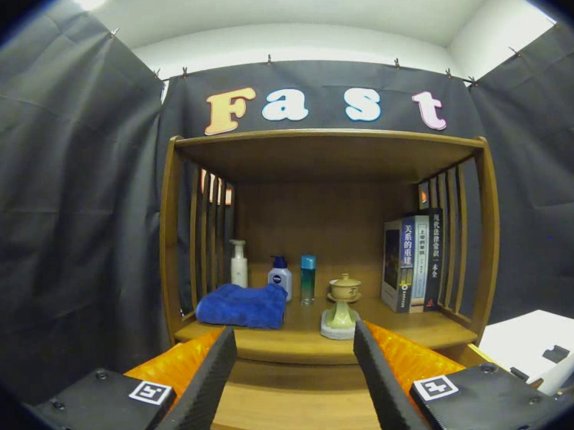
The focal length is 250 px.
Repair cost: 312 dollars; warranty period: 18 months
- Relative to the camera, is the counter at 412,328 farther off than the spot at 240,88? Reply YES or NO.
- NO.
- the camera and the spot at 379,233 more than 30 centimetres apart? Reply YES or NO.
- YES.
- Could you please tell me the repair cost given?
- 312 dollars
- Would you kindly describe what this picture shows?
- A wooden shelf unit holding bottles, a folded blue cloth, a lidded cup on a stand and some books stands in front of dark curtains, with a two-fingered gripper in the foreground.
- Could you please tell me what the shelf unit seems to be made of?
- The shelf unit seems to be made of wood.
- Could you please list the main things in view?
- Shelf, books, bottles, blue cloth, lidded cup, letters, dark curtains, gripper fingers
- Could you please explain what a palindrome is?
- A palindrome is a word or phrase that reads the same forwards and backwards.
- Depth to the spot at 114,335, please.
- 76.5 centimetres.
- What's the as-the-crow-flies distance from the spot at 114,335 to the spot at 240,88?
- 160.5 centimetres.
